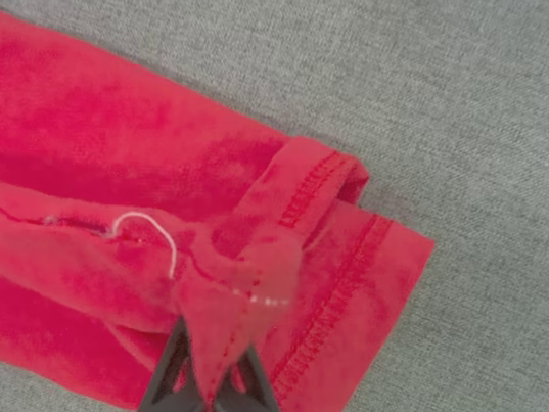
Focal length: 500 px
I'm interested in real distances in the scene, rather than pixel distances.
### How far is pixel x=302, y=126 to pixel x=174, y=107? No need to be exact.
~0.04m

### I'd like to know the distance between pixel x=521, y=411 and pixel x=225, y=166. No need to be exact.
~0.12m

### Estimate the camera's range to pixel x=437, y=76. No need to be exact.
~0.16m

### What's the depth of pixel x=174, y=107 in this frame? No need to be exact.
~0.15m

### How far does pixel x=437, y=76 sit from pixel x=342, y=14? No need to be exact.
~0.03m

